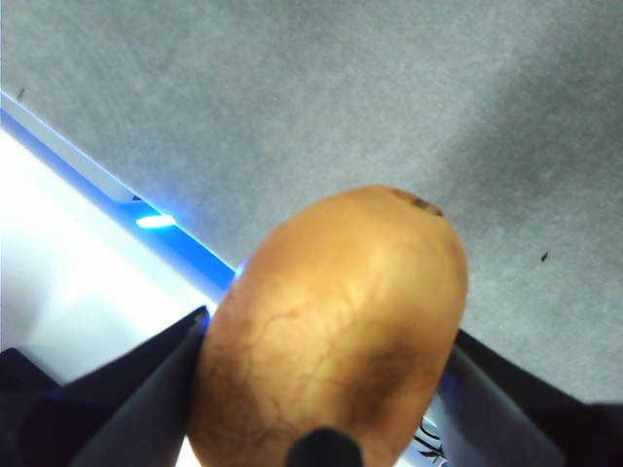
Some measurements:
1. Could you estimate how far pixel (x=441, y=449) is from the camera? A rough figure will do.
293 mm
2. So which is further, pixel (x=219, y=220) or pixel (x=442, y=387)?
pixel (x=219, y=220)
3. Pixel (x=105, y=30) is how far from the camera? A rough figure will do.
277 mm
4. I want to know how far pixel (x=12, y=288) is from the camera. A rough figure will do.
325 mm
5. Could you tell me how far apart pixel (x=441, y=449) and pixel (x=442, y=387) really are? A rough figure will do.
217 mm
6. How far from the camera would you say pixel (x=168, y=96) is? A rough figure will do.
279 mm
